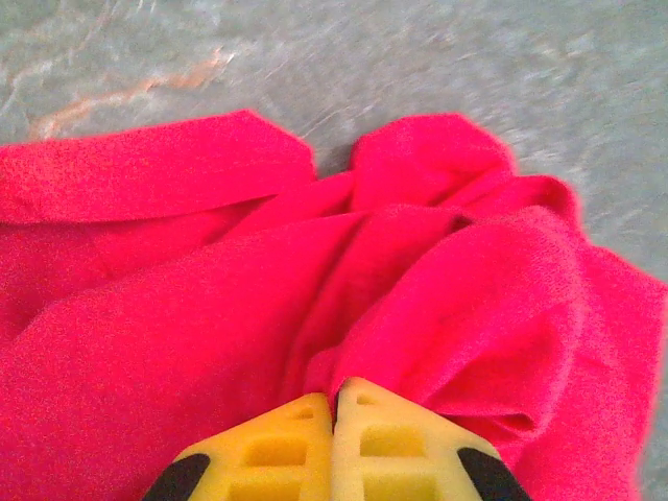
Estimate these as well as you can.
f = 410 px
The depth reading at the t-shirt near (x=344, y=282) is 13.0 centimetres.
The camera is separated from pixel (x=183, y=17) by 16.3 centimetres.
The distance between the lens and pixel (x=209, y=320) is 12.7 centimetres.
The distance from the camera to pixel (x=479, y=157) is 20.0 centimetres.
